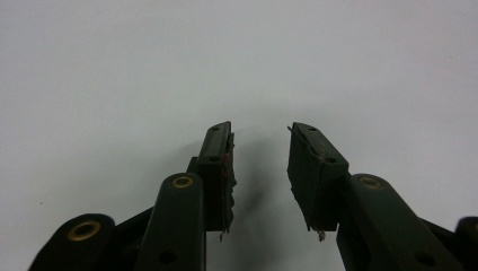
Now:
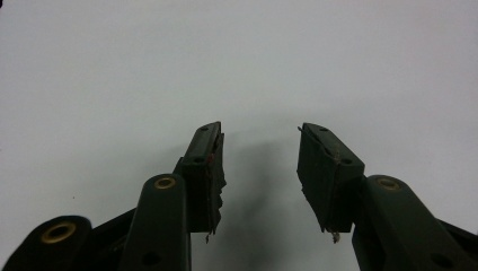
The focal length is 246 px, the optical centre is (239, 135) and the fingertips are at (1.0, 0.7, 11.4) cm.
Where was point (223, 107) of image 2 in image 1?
[219, 104]
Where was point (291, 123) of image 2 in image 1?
[284, 120]
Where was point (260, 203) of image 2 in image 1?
[255, 203]
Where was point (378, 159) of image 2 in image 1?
[365, 155]
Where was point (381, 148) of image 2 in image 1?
[368, 143]
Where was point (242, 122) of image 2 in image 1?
[238, 119]
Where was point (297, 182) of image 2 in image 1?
[287, 181]
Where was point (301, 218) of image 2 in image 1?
[293, 217]
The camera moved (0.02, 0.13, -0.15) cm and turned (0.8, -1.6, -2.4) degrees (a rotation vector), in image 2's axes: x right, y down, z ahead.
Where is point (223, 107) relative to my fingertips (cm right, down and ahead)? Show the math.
In image 1: (219, 104)
Lens distortion: small
Corrected for the turn = (219, 104) rotated by (-0.8, 1.6, 2.4) degrees = (227, 107)
Disparity in x = 227 - 223 = 4 px, too small to triangulate
Depth: about 15.2 cm
Right of the camera = (x - centre x) * depth / focal length = (223 - 239) * 15.2 / 246 = -1.0 cm
Down from the camera = (y - centre y) * depth / focal length = (107 - 135) * 15.2 / 246 = -1.7 cm
From the fingertips = (right, down, depth) - fingertips = (-1.0, -1.7, 15.2) - (1.0, 0.7, 11.4) = (-2.0, -2.4, 3.8) cm
Would the fingertips close on that exact spot? no
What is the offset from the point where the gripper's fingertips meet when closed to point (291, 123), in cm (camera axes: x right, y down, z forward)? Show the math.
In image 1: (284, 120)
Lens distortion: small
Corrected for the turn = (284, 120) rotated by (-0.8, 1.6, 2.4) degrees = (292, 125)
Disparity in y = 125 - 123 = 2 px, too small to triangulate
Depth: about 14.4 cm
Right of the camera = (x - centre x) * depth / focal length = (291 - 239) * 14.4 / 246 = 3.0 cm
Down from the camera = (y - centre y) * depth / focal length = (123 - 135) * 14.4 / 246 = -0.7 cm
From the fingertips = (right, down, depth) - fingertips = (3.0, -0.7, 14.4) - (1.0, 0.7, 11.4) = (2.0, -1.4, 3.0) cm
Would the fingertips close on that exact spot? no
